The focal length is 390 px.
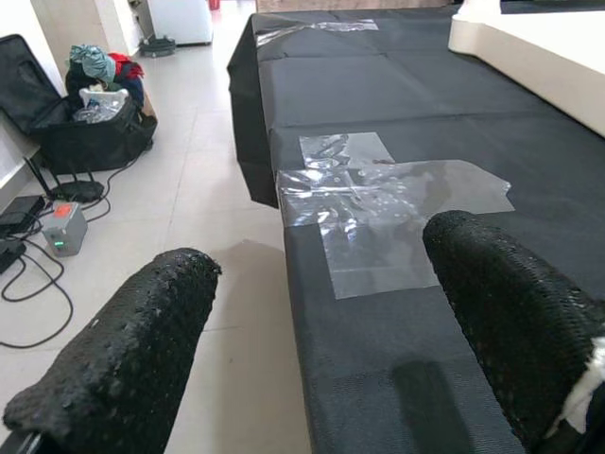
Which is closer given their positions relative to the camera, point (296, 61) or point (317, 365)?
point (317, 365)

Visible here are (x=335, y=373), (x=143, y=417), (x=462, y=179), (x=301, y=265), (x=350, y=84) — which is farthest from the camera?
(x=350, y=84)

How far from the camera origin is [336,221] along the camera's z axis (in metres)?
0.196

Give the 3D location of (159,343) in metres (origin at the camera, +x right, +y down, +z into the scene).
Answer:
(-0.027, 0.021, 0.070)

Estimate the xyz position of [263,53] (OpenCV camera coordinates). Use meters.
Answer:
(-0.058, -0.220, 0.480)

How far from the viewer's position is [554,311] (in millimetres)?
61

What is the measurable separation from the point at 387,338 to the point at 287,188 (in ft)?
0.372

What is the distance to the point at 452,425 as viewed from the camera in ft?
0.375

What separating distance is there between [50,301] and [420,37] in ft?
3.945

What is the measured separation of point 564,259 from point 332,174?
126 millimetres

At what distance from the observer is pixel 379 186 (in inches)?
8.71

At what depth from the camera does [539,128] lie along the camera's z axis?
0.284 m

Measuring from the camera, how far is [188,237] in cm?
135.1

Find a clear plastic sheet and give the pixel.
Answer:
[378, 193]

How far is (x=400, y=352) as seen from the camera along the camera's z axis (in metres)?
0.135

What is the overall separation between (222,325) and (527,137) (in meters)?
0.933

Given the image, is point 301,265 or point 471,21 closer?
point 301,265

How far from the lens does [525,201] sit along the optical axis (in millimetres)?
206
